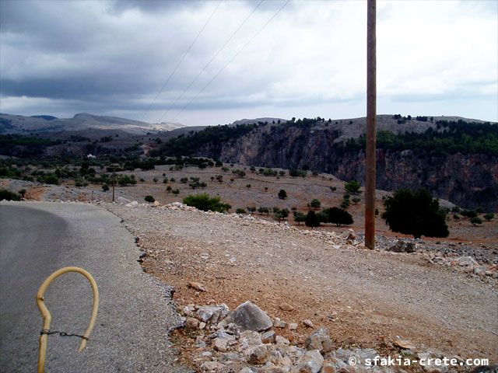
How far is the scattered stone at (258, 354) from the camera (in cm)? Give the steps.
Opposite edges: (249, 355), (269, 355)
True span ≈ 21.2 cm
Span in pixels = 269 - 249 = 20 px
Focal length ≈ 410 px
Depth = focal length × true span / span in pixels = 410 × 21.2 / 20 = 434.6 cm
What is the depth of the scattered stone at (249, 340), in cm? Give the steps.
Opposite edges: (238, 340), (261, 340)
True span ≈ 26.8 cm
Span in pixels = 261 - 238 = 23 px
Depth = focal length × true span / span in pixels = 410 × 26.8 / 23 = 477.7 cm
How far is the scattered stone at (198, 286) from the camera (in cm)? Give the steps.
Opposite edges: (187, 283), (206, 290)
True span ≈ 31.8 cm
Span in pixels = √((206 - 187)² + (290 - 283)²) = 20 px
Depth = focal length × true span / span in pixels = 410 × 31.8 / 20 = 651.9 cm
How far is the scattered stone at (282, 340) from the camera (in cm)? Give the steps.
Opposite edges: (274, 339), (290, 342)
True span ≈ 19.4 cm
Span in pixels = √((290 - 274)² + (342 - 339)²) = 16 px
Depth = focal length × true span / span in pixels = 410 × 19.4 / 16 = 497.1 cm
